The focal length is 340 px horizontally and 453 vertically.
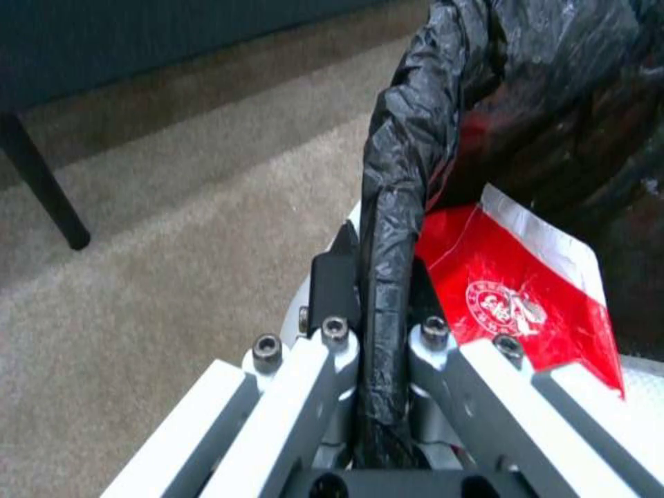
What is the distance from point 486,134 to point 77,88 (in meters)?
0.362

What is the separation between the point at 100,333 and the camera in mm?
414

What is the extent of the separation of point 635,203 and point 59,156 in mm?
667

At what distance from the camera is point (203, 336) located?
435mm

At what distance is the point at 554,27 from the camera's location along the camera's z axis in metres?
0.154

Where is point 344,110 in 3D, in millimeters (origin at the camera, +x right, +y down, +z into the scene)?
(24, -201, 661)

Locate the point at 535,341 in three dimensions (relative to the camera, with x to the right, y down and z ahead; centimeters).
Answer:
(11.2, 3.9, 18.5)

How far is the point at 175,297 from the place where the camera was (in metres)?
0.450

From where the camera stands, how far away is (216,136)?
578 millimetres

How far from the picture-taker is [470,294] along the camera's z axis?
0.202 m

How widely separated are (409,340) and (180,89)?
0.640m

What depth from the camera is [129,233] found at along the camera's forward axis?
476mm

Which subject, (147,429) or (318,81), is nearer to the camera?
(147,429)

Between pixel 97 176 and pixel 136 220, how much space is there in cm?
8.9

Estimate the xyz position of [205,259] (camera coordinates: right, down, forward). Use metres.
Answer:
(-0.179, 0.012, 0.480)

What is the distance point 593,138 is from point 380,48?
0.657m

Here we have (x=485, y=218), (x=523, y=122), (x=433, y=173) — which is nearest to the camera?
(x=433, y=173)

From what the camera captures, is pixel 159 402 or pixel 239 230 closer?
pixel 159 402

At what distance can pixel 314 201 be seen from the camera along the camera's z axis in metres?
0.557

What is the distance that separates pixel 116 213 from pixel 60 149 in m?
0.130

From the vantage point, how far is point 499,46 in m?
0.149

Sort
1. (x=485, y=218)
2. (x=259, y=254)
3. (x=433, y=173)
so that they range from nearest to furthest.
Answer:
1. (x=433, y=173)
2. (x=485, y=218)
3. (x=259, y=254)
